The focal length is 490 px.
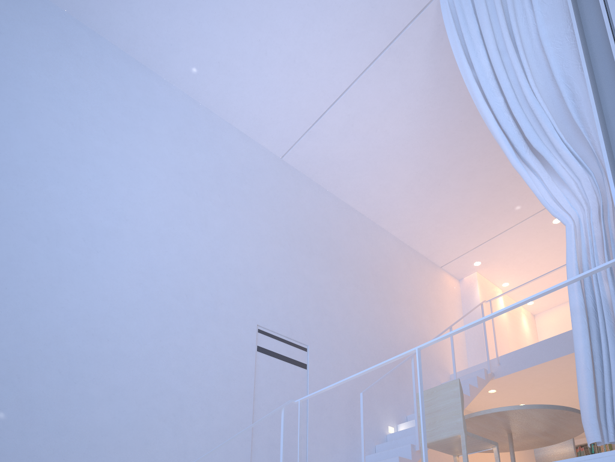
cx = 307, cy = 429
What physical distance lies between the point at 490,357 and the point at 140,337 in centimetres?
293

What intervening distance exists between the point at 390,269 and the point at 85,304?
236 cm

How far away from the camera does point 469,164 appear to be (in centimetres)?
324

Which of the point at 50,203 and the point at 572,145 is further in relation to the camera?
the point at 50,203

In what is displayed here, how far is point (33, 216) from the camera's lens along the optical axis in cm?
207

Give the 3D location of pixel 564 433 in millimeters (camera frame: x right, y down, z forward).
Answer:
(1105, 15, 2126)

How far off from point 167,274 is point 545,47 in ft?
5.84

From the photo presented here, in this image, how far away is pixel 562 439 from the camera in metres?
2.21

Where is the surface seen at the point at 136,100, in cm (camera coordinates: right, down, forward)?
(-89, -170, 256)

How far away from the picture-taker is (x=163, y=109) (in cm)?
266

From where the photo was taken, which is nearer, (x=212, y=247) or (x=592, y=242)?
(x=592, y=242)

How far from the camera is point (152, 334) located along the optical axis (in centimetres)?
230

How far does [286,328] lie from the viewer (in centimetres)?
288

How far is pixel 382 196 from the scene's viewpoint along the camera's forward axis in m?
3.51

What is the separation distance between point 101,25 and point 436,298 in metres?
2.81

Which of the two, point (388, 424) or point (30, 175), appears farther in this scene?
point (388, 424)

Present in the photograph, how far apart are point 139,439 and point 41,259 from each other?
84 centimetres

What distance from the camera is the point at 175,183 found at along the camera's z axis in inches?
102

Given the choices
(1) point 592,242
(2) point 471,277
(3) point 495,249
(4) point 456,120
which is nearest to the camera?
(1) point 592,242

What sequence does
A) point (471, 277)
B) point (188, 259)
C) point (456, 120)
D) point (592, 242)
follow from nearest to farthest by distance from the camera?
point (592, 242), point (188, 259), point (456, 120), point (471, 277)

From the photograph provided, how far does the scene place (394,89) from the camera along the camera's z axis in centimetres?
277

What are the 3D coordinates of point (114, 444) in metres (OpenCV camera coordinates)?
(-0.81, 0.06, 2.06)

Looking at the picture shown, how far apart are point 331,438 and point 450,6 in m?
2.14
